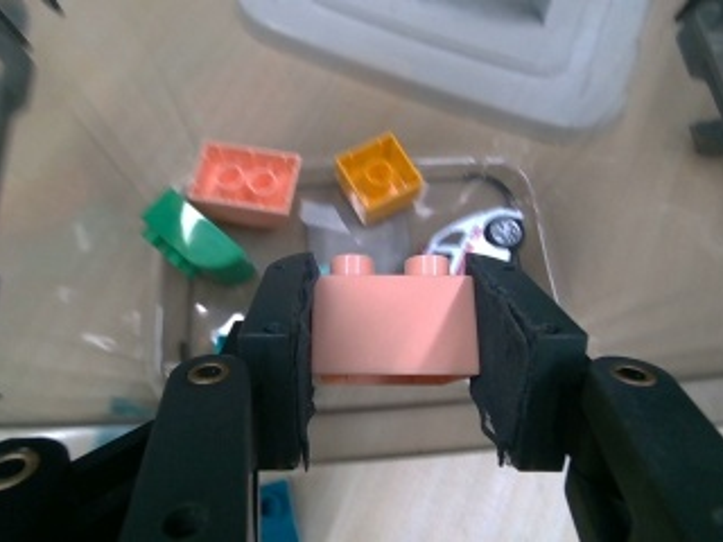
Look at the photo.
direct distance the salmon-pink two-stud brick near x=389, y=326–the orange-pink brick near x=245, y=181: 15.2 centimetres.
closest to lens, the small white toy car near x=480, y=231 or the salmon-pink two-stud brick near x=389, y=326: The salmon-pink two-stud brick.
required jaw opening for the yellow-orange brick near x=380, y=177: 3.5 centimetres.
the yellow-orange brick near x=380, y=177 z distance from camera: 24.3 centimetres.
